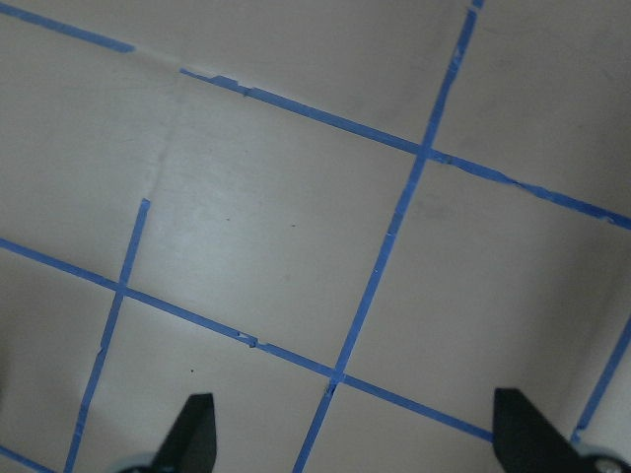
1. the depth at the point at [73, 257]?
A: 72.0 cm
B: 49.2 cm
B
2. I need the actual distance from the point at [243, 397] to the point at [401, 398], not the on-screen one.
A: 33.8 cm
B: 139.3 cm
C: 68.6 cm
D: 16.6 cm
D
3. Looking at this photo, what's the depth of the point at [401, 398]?
A: 46.5 cm
B: 73.1 cm
C: 18.8 cm
D: 29.6 cm
A
4. i need the depth for the point at [243, 397]
A: 86.3 cm
B: 48.8 cm
C: 27.6 cm
B
5. Who's farther from the camera here, the point at [95, 456] or the point at [429, 74]?
A: the point at [95, 456]
B: the point at [429, 74]
A
6. Give me the depth of the point at [572, 68].
A: 91.2 cm
B: 40.6 cm
C: 60.8 cm
B
7. Depth to the point at [105, 240], please.
A: 72.9 cm
B: 48.4 cm
C: 32.2 cm
B
